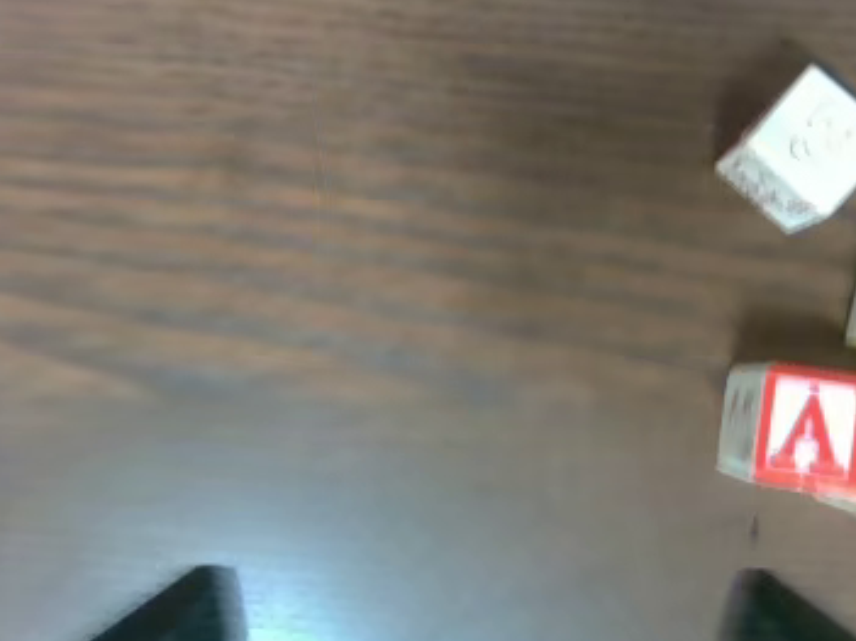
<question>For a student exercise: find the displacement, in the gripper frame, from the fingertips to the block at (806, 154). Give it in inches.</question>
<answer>4 inches right, 1 inch up and 6 inches forward.</answer>
